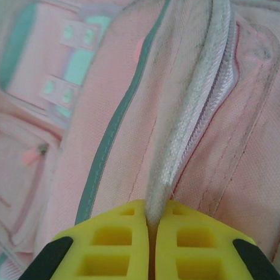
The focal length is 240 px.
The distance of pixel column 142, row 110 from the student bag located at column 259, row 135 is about 2.1 in.
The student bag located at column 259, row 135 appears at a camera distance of 3.9 in.
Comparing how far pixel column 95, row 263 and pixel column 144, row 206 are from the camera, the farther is pixel column 144, row 206.
